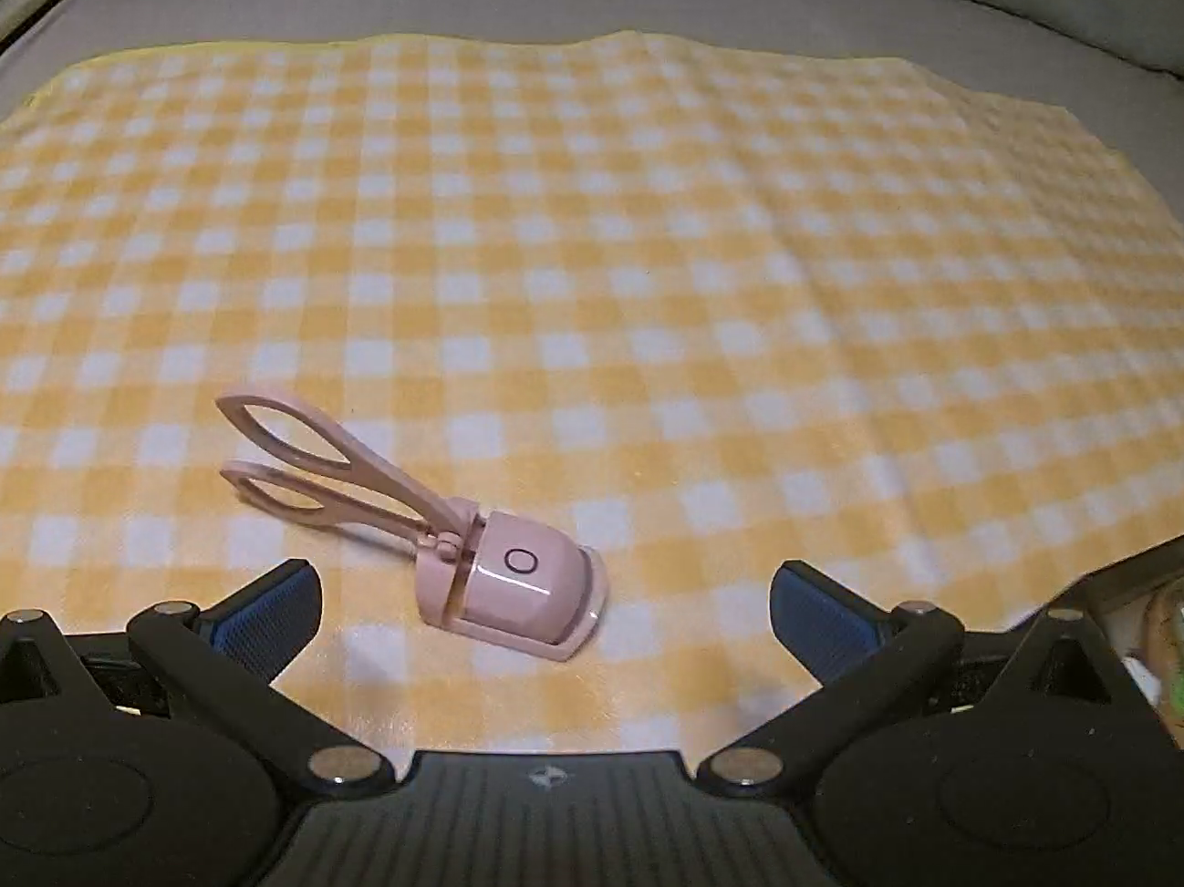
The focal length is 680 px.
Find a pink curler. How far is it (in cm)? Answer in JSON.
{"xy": [503, 579], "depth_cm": 19.4}
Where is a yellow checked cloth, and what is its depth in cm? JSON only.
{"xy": [707, 312], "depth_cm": 29.6}
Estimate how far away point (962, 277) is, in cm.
32.5
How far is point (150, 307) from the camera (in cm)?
26.2
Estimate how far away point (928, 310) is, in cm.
30.6
